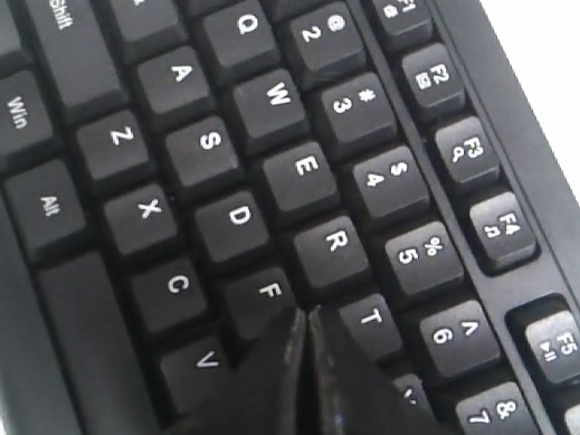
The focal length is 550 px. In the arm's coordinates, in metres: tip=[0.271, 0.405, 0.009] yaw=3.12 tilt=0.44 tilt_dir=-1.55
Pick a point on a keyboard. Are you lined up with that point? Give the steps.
Keyboard: at (184, 158)
Where the gripper would land: (306, 373)
Error right in the image: about -0.030 m
Error up in the image: about 0.048 m
Image right, in the arm's axes = (cos(yaw), sin(yaw)) = (cos(3.12), sin(3.12)) = (-1.000, 0.022)
Image up, in the arm's axes = (-sin(yaw), cos(yaw)) = (-0.022, -1.000)
Move = error right * image right + error up * image up = -0.030 * (-1.000, 0.022) + 0.048 * (-0.022, -1.000) = (0.029, -0.049) m
New position = tip + move = (0.271, 0.405) + (0.029, -0.049) = (0.300, 0.356) m
Length of the move = sqrt(0.029^2 + (-0.049)^2) = 0.057 m
Lined up (within 0.02 m)? 0.057 >= 0.02, so no
